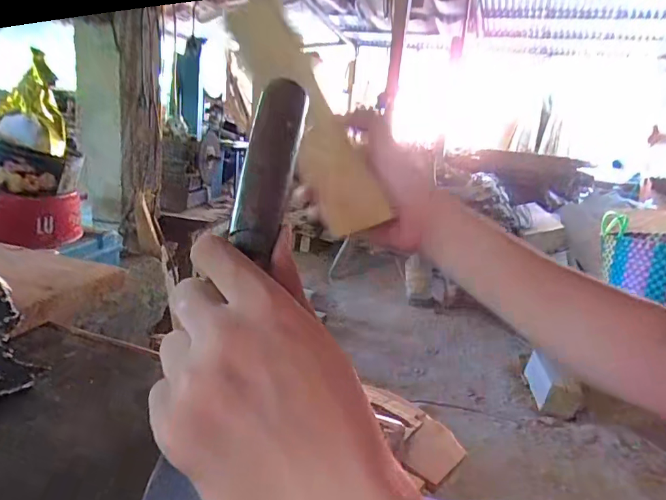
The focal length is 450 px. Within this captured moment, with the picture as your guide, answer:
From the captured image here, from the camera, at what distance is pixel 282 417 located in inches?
6.86

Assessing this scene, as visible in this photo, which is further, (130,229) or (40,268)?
(130,229)

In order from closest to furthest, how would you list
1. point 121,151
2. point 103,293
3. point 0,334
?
point 0,334, point 103,293, point 121,151

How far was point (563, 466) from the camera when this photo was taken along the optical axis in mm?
1386

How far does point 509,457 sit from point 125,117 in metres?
1.474

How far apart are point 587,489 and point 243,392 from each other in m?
1.567

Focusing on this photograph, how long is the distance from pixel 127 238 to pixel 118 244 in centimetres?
19.8

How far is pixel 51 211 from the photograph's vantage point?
804 mm

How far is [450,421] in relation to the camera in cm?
156.2

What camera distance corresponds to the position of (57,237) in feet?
2.656

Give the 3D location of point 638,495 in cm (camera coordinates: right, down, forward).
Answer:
(90.5, 72.7, 128.9)

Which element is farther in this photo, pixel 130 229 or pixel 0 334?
pixel 130 229

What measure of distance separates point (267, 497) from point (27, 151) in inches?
31.70

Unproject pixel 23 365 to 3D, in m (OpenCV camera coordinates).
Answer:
(-0.224, 0.084, 0.342)

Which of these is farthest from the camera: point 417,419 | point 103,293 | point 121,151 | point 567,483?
point 567,483

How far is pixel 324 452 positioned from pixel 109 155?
108.2cm

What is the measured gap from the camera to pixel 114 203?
1.125m

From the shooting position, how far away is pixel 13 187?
0.765 m

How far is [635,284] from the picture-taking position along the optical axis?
163.6cm

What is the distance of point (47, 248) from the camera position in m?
0.811

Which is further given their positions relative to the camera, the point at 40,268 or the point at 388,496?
the point at 40,268

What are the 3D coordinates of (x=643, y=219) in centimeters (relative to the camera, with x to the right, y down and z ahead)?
(165.4, -15.9, 230.7)

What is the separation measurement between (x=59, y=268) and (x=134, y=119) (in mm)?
722
